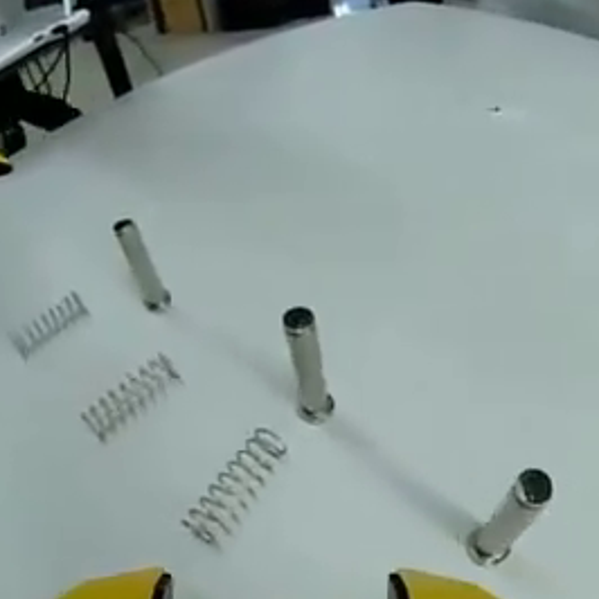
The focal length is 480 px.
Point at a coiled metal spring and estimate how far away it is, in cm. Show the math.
Pixel: (221, 507)
Endpoints: (197, 538), (278, 438)
Size in the image = √((278 − 197)² + (538 − 438)²) = 129 px
Physical size ≈ 5.4 cm
Depth = focal length × physical size / size in the image = 480 × 5.4 / 129 = 20.1 cm
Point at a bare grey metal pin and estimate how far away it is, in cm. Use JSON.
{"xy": [492, 541], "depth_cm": 14.2}
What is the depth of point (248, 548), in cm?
17.5
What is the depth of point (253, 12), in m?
3.89
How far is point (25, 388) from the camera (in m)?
0.25
